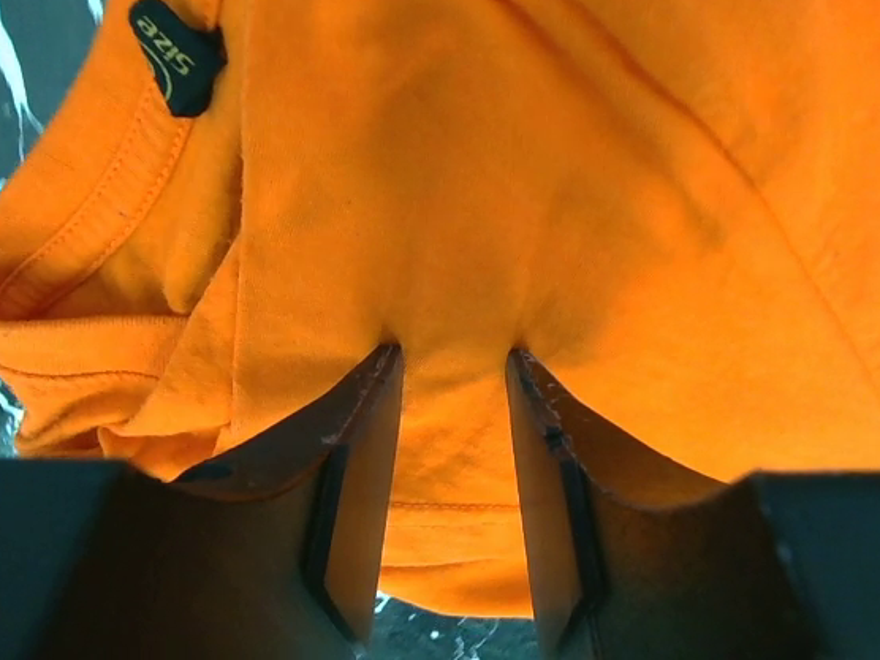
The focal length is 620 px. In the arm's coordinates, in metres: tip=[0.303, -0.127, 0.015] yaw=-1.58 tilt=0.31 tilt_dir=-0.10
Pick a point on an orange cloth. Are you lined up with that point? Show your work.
Orange cloth: at (641, 141)
Where the gripper would land: (451, 366)
Error right in the picture ≈ 0.039 m
Error up in the picture ≈ 0.054 m
Picture right, in the arm's axes = (cos(yaw), sin(yaw)) = (cos(-1.58), sin(-1.58)) = (-0.009, -1.000)
Picture up, in the arm's axes = (-sin(yaw), cos(yaw)) = (1.000, -0.009)
Move = error right * picture right + error up * picture up = 0.039 * (-0.009, -1.000) + 0.054 * (1.000, -0.009) = (0.054, -0.039) m
New position = tip + move = (0.303, -0.127) + (0.054, -0.039) = (0.357, -0.166) m
Length of the move = sqrt(0.054^2 + (-0.039)^2) = 0.067 m
Lined up (within 0.02 m)? 0.067 >= 0.02, so no
